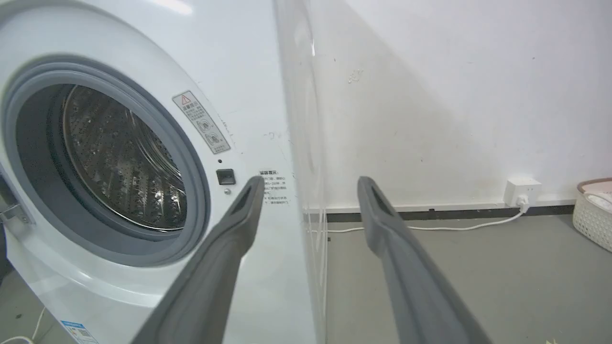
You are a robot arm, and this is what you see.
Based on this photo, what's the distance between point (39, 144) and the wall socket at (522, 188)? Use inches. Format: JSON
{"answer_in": 48.9}
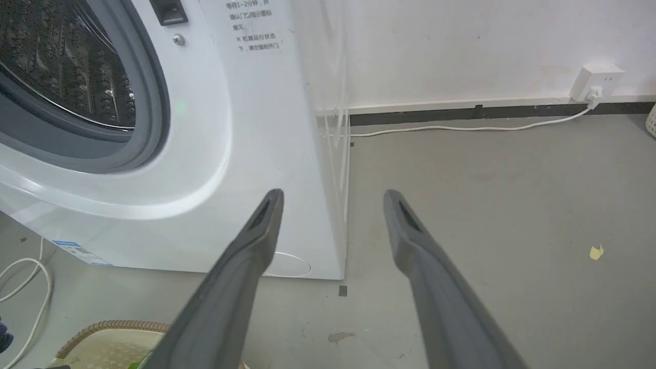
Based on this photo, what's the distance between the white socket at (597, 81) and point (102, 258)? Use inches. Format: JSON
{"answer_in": 50.2}
